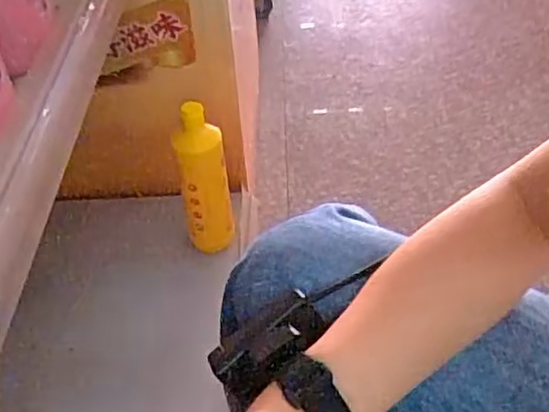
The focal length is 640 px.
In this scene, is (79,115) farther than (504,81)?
No

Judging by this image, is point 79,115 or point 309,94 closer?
point 79,115

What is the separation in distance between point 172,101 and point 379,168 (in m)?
0.501

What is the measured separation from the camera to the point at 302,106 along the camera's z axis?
1491 mm

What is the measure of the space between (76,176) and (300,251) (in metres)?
0.606

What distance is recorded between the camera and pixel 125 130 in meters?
0.939

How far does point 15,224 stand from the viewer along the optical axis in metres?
0.872

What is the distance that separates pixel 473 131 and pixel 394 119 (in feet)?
0.582

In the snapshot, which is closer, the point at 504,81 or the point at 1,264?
the point at 1,264

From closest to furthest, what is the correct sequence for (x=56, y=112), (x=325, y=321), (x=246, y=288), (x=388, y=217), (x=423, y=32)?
1. (x=325, y=321)
2. (x=246, y=288)
3. (x=56, y=112)
4. (x=388, y=217)
5. (x=423, y=32)

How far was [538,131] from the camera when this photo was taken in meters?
1.373

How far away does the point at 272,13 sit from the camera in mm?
1775

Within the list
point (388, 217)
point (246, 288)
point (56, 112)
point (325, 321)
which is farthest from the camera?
point (388, 217)

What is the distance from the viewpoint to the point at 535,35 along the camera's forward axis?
1713 millimetres

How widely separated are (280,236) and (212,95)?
21.76 inches

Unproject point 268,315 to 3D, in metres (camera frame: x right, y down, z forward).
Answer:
(-0.003, 0.068, 0.399)

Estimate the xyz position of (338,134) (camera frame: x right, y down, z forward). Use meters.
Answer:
(0.141, -0.155, 1.364)

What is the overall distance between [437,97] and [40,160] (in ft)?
3.069

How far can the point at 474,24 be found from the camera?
69.19 inches

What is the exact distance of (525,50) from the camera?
1.641 metres

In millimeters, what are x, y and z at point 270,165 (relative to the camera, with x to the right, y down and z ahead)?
(-6, -83, 1296)

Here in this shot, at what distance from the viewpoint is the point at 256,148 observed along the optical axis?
1343mm

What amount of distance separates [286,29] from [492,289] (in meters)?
1.470
